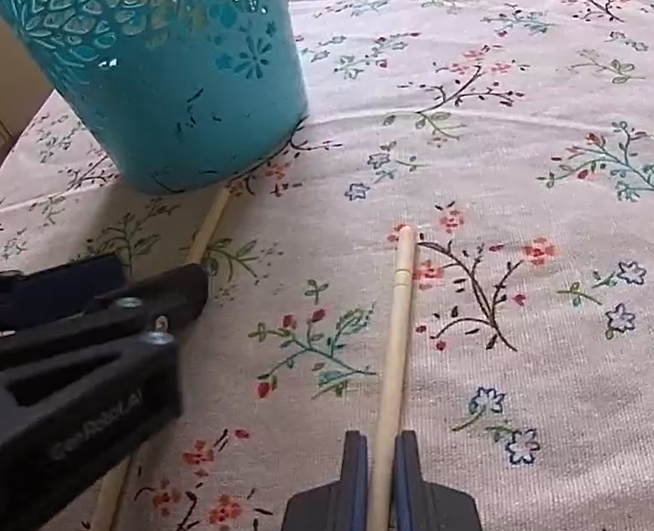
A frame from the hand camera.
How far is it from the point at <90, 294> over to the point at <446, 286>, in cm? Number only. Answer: 12
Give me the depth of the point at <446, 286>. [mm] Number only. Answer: 155
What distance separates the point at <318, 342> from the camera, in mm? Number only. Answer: 155
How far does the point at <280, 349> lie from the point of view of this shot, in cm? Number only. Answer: 16
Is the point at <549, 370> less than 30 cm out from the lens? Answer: yes
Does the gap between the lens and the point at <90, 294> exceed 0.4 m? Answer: no
